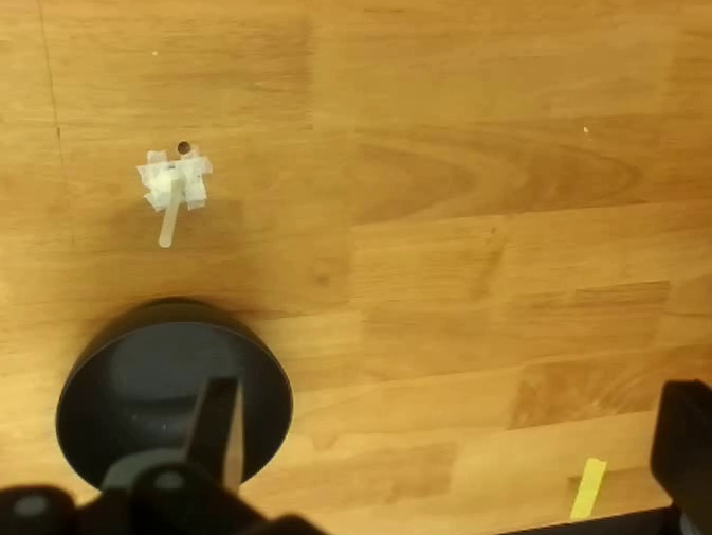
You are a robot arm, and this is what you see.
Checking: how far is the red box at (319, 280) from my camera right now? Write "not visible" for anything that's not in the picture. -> not visible
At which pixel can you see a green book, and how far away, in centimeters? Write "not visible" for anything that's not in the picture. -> not visible
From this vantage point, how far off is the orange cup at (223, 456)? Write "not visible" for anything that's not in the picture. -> not visible
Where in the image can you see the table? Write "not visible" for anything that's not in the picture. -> (519, 301)
